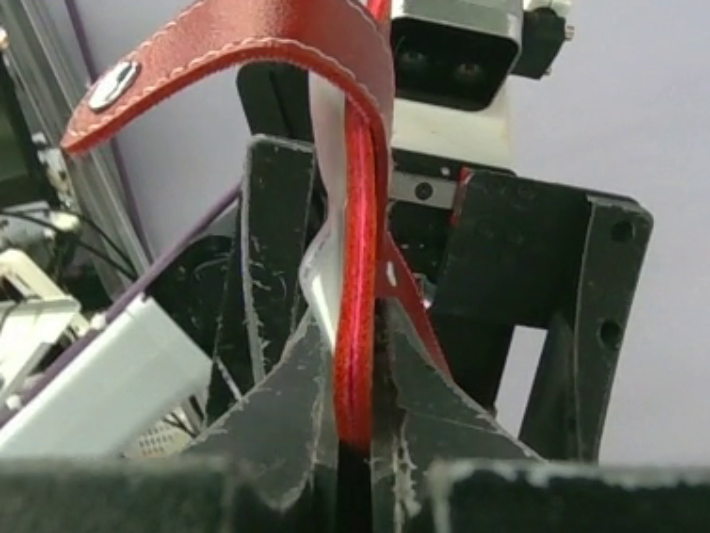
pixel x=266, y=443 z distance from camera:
8.3 cm.
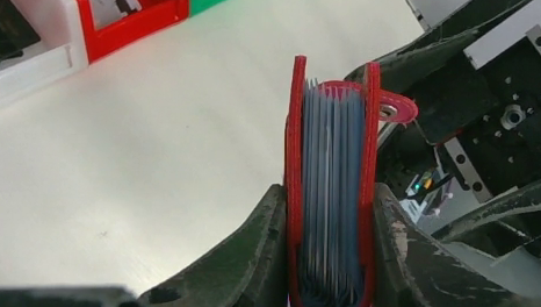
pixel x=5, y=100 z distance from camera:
42.2 cm.
